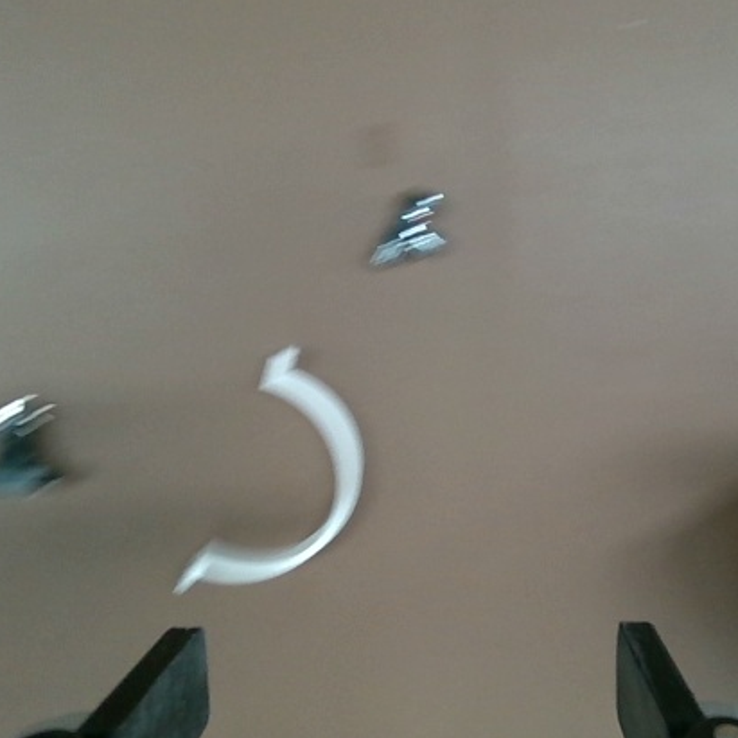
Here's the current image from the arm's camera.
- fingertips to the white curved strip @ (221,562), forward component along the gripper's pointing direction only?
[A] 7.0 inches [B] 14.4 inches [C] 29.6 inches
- [B] 14.4 inches
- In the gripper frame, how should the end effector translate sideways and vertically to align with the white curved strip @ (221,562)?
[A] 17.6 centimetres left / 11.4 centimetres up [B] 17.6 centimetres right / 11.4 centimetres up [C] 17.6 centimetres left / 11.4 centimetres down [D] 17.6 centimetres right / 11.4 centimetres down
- [C] 17.6 centimetres left / 11.4 centimetres down
